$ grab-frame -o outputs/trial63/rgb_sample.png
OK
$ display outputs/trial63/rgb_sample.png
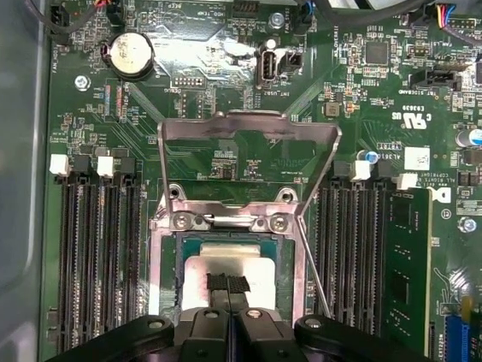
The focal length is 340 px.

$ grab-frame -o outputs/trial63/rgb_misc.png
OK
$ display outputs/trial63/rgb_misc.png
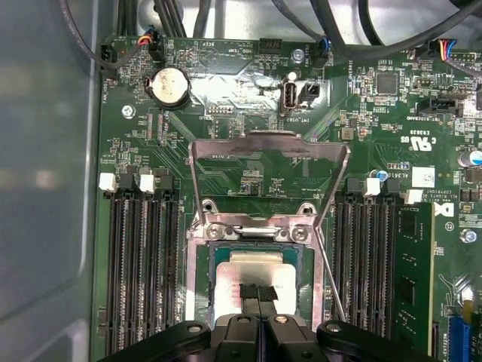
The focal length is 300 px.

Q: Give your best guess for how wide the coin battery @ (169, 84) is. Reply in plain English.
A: A gripper closing on the coin battery @ (169, 84) needs an opening of about 2.4 centimeters.
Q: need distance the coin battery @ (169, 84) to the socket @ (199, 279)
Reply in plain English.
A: In the real scene, the coin battery @ (169, 84) and the socket @ (199, 279) are separated by 11.0 centimeters, point to point.
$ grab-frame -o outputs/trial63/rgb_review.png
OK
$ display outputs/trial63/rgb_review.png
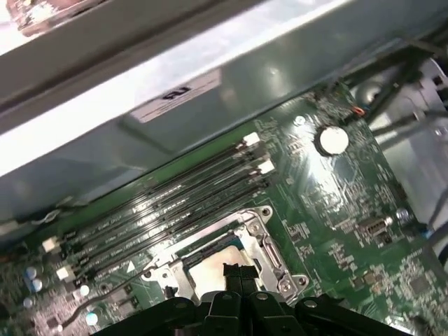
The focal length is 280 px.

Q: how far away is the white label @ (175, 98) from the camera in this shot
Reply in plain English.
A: The white label @ (175, 98) lies at roughly 8.9 centimeters from the camera.
